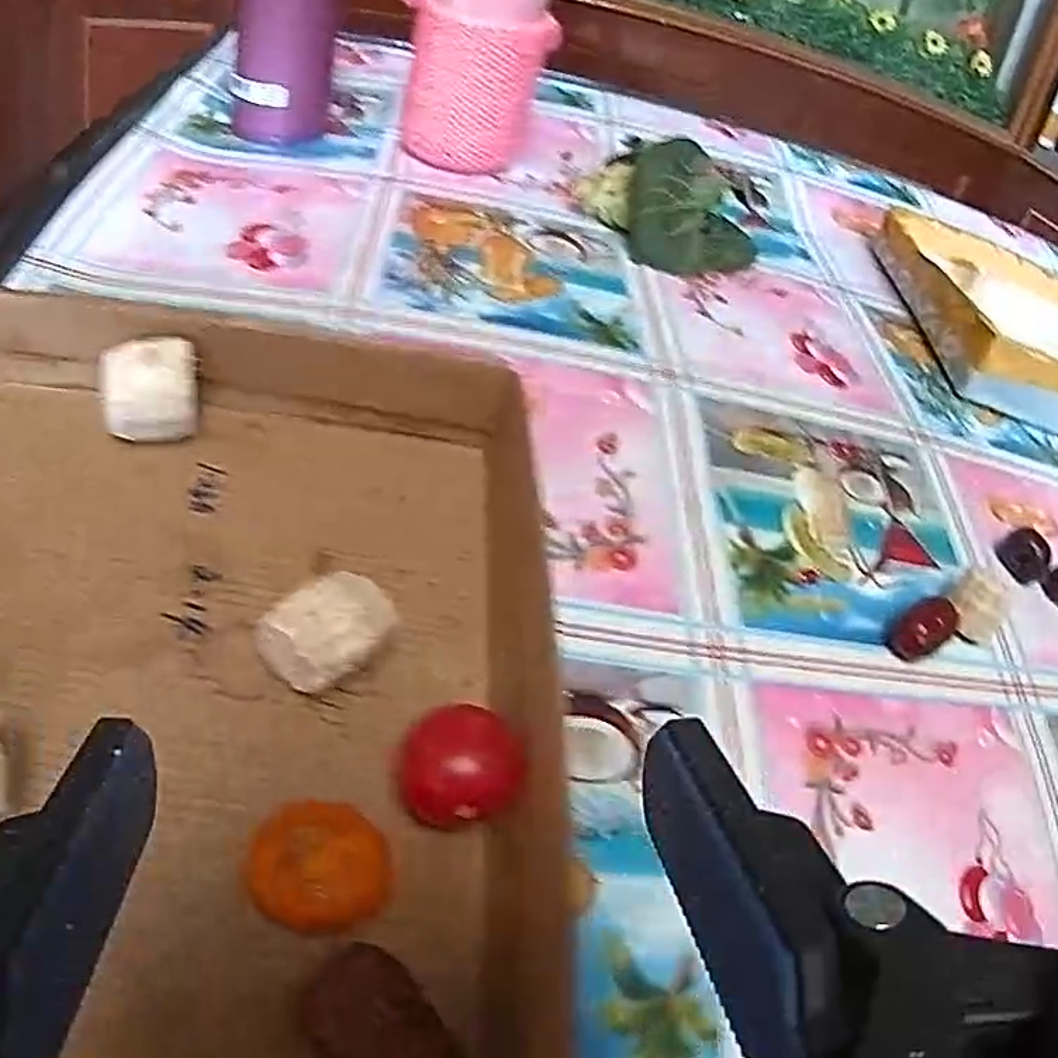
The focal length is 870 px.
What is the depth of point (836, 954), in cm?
6.6
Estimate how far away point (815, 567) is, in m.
0.31
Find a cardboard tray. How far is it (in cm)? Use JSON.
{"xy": [111, 573], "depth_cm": 25.3}
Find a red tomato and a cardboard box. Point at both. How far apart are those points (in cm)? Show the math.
Red tomato: pixel (463, 770), depth ≈ 20.2 cm
Cardboard box: pixel (1041, 313), depth ≈ 53.2 cm
Offset across the image ≈ 53.3 cm
Depth offset = 53.2 - 20.2 = 33.0 cm
Straight-line distance = √(offset across the image² + depth offset²) = √(53.3² + 33.0²) = 62.7 cm
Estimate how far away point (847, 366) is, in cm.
42.0
